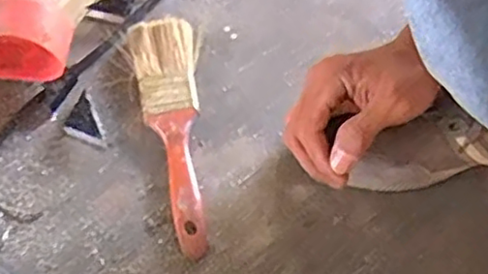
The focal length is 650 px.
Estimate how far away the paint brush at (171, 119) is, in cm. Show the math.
Edges: (142, 22), (205, 254)
Physical size across the line of sight ≈ 21.0 cm
Apparent size = sqrt((205 - 142)^2 + (254 - 22)^2) = 240 px
Depth = focal length * physical size / apparent size = 650 * 21.0 / 240 = 56.9 cm
